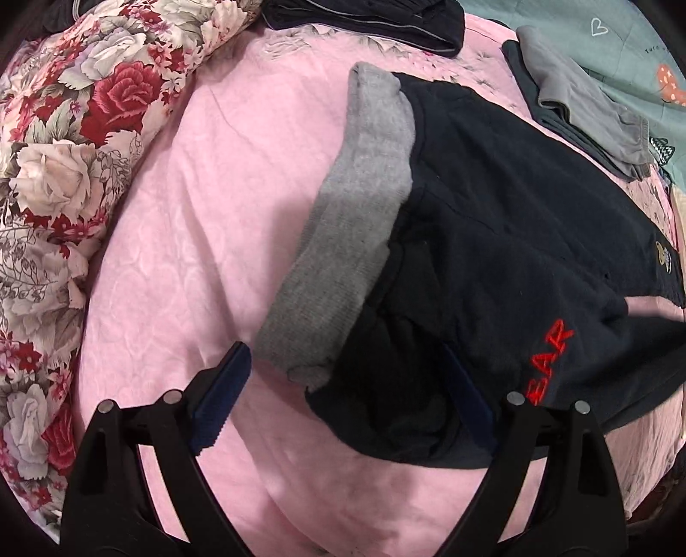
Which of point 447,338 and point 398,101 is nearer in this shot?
point 447,338

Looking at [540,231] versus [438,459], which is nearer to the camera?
[438,459]

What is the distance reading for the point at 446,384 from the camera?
0.099 metres

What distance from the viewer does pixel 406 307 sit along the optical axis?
0.371 ft

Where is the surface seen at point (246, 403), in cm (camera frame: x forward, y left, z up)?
(11.7, 4.8, -6.4)

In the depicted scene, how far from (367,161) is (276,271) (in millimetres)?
76

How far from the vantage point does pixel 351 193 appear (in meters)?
0.126

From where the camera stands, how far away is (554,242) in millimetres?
122

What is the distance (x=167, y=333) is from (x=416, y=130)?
0.615 feet

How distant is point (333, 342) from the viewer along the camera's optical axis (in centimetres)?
11.2

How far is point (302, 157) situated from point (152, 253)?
0.117 meters

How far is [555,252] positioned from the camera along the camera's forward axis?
4.74 inches

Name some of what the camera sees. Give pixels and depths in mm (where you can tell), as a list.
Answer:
- pink bedsheet [193,256]: 136 mm
- floral quilt [64,180]

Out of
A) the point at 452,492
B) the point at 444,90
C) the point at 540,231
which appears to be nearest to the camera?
the point at 452,492

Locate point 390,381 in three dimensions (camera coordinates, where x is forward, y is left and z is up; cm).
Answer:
(10.7, -2.1, -4.5)

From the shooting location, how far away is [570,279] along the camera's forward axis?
0.111 meters

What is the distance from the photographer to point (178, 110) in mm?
171

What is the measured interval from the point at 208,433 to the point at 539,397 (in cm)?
14.8
